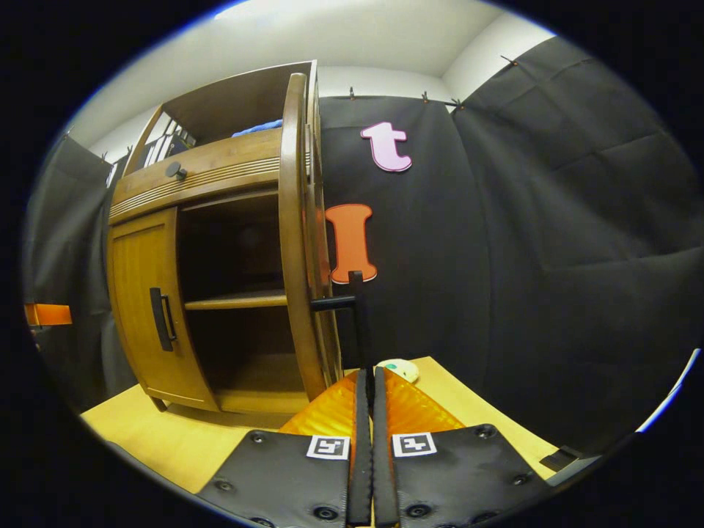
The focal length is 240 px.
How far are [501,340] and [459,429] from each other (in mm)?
1005

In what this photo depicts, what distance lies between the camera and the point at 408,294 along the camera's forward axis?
0.919 metres

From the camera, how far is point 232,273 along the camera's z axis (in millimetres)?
753

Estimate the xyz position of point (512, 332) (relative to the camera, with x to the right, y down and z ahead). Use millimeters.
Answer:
(652, 315, 757)

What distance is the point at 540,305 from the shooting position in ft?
2.091

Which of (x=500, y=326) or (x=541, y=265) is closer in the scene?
(x=541, y=265)

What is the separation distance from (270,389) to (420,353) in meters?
0.652

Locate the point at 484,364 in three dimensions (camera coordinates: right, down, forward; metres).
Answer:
(0.609, 0.530, 0.873)

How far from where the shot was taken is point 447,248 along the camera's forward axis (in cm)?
91.8

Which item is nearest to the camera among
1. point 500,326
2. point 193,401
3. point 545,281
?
point 193,401

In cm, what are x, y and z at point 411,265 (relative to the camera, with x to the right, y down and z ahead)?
(23.9, 0.5, 91.9)

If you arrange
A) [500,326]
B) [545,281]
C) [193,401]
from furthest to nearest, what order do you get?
[500,326], [545,281], [193,401]

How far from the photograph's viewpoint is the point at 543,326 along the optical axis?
0.614 meters

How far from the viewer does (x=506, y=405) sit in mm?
682

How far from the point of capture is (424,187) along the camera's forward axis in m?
0.928

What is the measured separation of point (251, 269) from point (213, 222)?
9.62 inches

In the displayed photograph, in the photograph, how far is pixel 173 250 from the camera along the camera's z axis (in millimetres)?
387

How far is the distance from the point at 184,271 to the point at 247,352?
0.500m

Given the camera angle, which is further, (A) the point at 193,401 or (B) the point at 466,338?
(B) the point at 466,338

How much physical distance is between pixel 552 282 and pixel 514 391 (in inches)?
21.26

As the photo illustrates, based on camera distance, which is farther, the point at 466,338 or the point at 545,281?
the point at 466,338

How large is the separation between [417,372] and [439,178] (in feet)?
2.958

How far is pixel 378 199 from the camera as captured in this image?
921 millimetres
